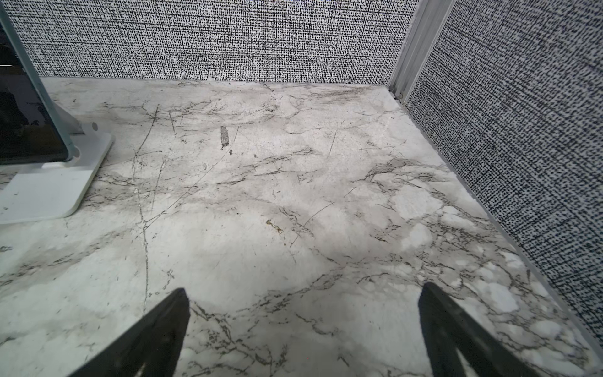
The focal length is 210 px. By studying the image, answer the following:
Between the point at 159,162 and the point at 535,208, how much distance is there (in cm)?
43.5

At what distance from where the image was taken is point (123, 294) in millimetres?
154

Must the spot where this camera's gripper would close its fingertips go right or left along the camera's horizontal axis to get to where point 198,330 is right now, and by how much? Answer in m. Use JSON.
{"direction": "left", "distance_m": 0.063}

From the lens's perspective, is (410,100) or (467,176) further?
(410,100)

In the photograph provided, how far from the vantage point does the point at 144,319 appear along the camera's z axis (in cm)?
7.0

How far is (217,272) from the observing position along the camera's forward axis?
0.169m

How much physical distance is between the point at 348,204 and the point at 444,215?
0.337 ft

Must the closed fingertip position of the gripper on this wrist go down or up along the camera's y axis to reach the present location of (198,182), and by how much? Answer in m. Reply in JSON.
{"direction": "up", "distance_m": 0.049}

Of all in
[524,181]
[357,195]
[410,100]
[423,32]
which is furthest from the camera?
[410,100]

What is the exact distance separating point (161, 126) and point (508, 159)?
451 millimetres

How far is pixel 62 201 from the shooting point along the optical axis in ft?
0.618

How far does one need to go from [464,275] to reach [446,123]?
26.6 cm

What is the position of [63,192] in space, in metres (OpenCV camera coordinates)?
(-0.212, 0.010, 0.194)

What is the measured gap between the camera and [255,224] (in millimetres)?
198

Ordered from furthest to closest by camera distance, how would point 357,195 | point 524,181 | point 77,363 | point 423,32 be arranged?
1. point 423,32
2. point 524,181
3. point 357,195
4. point 77,363

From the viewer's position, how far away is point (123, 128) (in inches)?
10.68

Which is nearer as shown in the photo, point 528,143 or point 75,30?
point 528,143

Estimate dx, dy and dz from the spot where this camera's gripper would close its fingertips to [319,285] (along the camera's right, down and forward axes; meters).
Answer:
(0.022, 0.028, 0.075)

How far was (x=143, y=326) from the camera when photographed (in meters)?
0.067

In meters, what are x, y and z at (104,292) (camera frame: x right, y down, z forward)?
(-0.138, 0.076, 0.154)

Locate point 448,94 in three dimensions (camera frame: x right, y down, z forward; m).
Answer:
(0.260, -0.134, 0.350)

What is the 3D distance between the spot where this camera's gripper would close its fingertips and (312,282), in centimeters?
8.1

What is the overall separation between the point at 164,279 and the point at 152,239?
0.037m

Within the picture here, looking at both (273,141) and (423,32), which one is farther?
(423,32)

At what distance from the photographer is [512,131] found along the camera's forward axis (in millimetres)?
264

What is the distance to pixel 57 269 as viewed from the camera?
0.161 meters

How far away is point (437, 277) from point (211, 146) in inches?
10.47
